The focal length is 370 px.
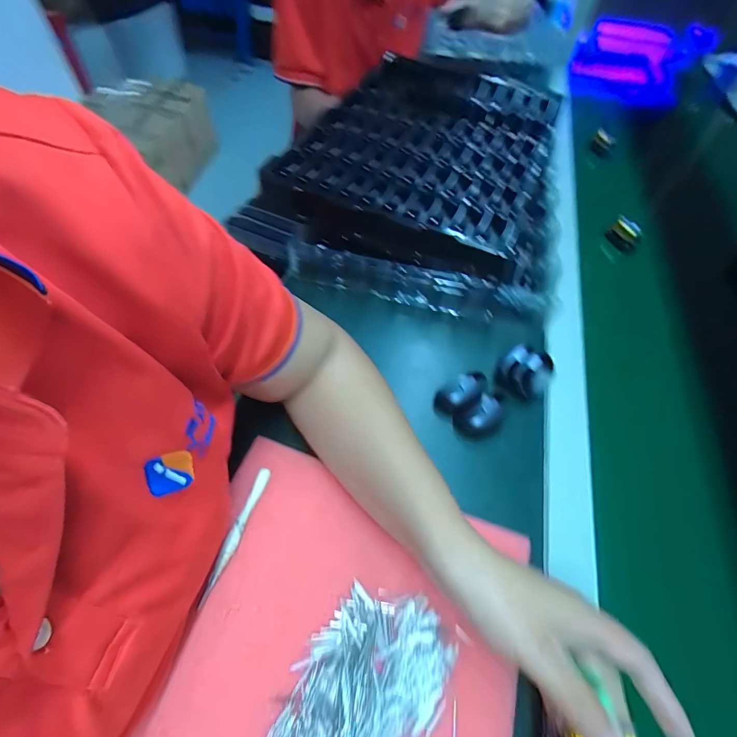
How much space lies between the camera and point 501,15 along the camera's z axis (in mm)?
631

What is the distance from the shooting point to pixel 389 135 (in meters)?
0.544

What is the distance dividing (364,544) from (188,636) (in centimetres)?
14.2

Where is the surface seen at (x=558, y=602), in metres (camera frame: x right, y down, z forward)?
(0.116, 0.143, 0.228)

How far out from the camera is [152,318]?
0.180 meters

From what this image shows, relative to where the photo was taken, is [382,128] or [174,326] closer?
[174,326]

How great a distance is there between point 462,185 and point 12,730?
600 mm

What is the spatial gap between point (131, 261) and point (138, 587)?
0.559 feet

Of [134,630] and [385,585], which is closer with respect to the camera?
[134,630]

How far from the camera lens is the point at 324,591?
0.288m

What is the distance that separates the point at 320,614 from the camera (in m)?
0.279

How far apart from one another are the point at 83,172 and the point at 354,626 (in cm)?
31.9

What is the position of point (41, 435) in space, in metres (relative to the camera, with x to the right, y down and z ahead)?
(-0.124, 0.025, 0.138)

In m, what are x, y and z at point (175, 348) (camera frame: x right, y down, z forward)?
(-0.105, -0.011, 0.198)

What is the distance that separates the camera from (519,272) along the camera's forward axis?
1.585 ft

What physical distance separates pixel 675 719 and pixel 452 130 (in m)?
0.674

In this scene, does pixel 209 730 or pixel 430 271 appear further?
pixel 430 271

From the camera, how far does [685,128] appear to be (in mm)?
1004

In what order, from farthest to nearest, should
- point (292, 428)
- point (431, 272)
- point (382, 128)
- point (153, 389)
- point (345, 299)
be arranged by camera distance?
1. point (382, 128)
2. point (345, 299)
3. point (431, 272)
4. point (292, 428)
5. point (153, 389)

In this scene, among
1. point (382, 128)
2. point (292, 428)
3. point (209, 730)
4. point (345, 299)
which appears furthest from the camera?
point (382, 128)

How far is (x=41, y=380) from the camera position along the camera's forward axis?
149 millimetres

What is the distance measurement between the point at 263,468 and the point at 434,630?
186mm

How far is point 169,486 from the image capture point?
0.206 m
